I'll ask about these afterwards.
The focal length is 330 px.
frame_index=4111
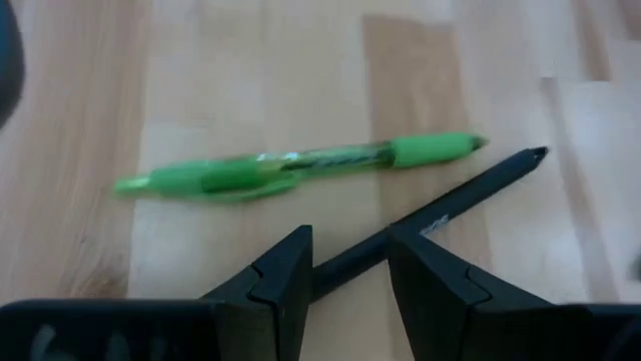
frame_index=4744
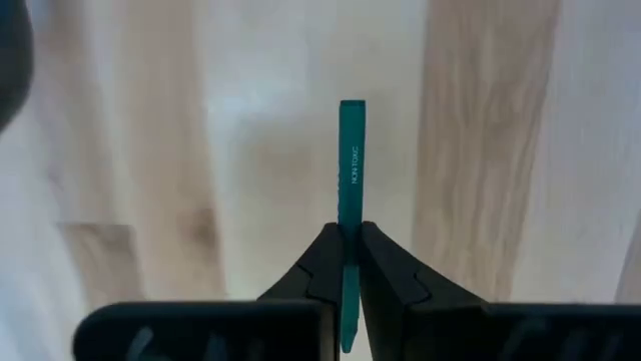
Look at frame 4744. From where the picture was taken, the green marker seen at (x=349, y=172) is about 0.091 metres away.
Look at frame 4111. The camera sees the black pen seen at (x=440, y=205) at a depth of 0.127 metres.
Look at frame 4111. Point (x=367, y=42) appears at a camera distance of 0.144 metres.
